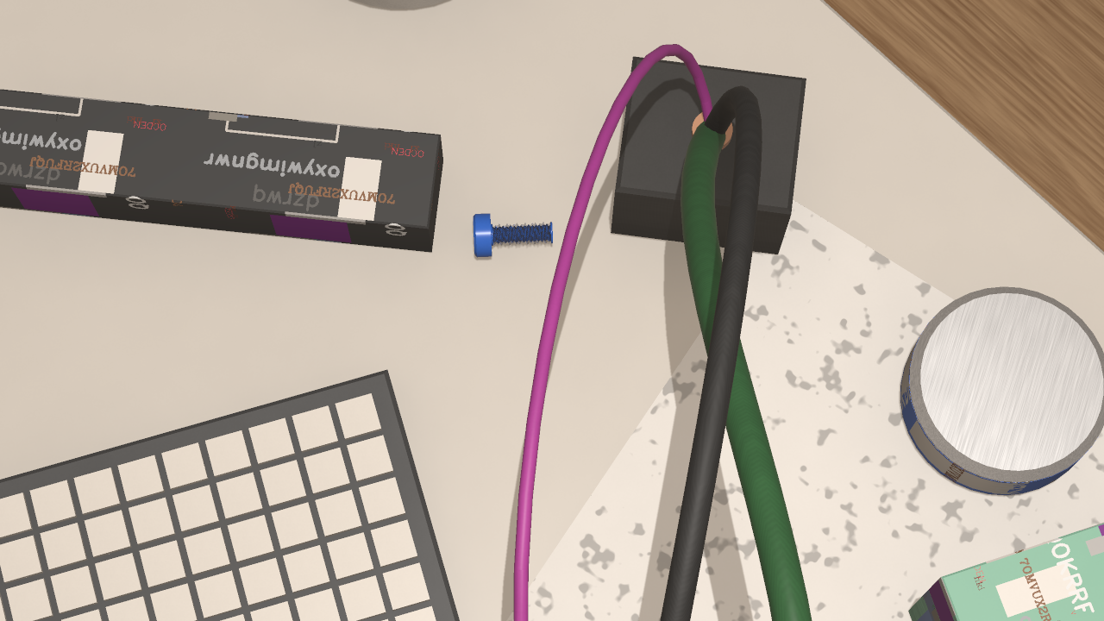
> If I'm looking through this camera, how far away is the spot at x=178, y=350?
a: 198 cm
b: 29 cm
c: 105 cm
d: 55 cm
c
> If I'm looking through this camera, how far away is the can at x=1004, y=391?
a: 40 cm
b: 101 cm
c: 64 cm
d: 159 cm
b
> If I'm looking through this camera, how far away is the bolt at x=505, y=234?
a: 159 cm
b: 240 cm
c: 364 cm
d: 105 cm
d
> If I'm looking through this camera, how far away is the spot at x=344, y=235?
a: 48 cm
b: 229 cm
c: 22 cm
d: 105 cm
d
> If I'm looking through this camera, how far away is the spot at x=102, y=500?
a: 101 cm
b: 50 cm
a
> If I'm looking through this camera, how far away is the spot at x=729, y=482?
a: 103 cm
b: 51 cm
a
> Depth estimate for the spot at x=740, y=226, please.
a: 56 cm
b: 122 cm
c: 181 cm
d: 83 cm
d
